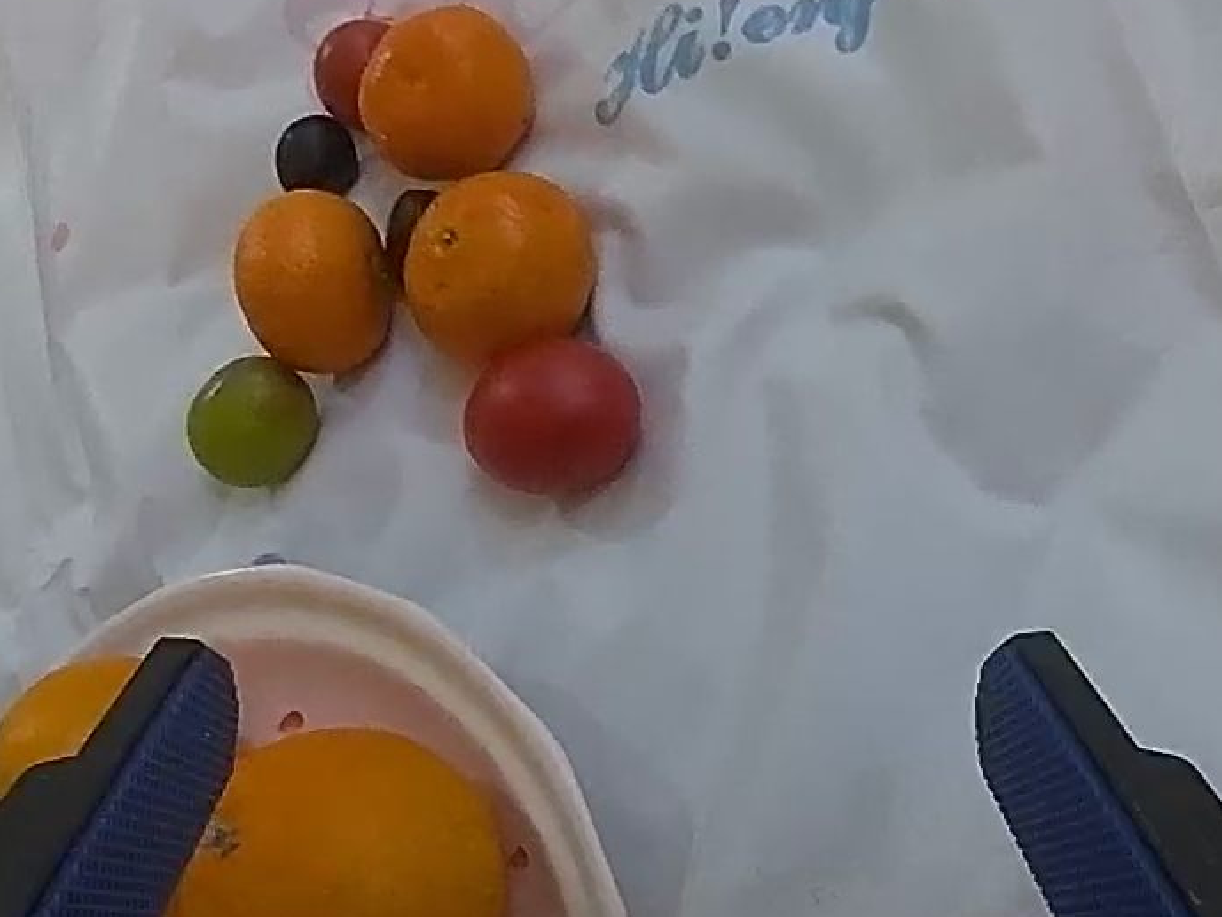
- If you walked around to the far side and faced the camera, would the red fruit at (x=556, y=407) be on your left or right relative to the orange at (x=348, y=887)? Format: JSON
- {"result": "left"}
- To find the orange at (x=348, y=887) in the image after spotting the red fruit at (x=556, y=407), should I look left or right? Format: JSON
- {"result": "left"}
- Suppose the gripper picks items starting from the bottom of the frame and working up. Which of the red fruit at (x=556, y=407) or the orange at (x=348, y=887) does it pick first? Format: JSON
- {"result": "the orange"}
